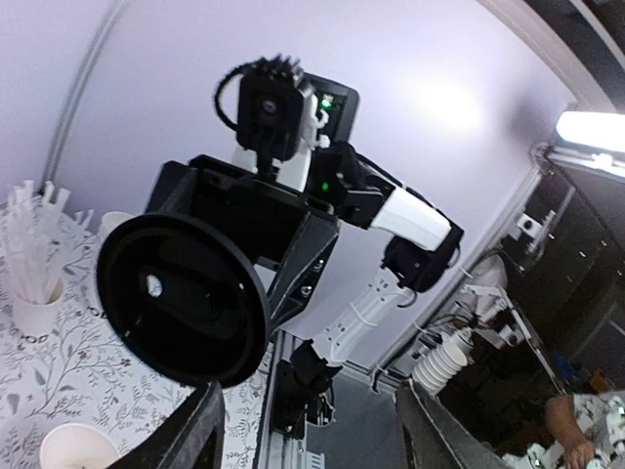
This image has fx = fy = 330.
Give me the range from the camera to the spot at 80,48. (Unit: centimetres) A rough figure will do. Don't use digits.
fifty-five centimetres

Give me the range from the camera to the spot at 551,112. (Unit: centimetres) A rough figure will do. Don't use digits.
sixty-three centimetres

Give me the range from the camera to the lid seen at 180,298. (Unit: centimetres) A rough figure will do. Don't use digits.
fourteen centimetres

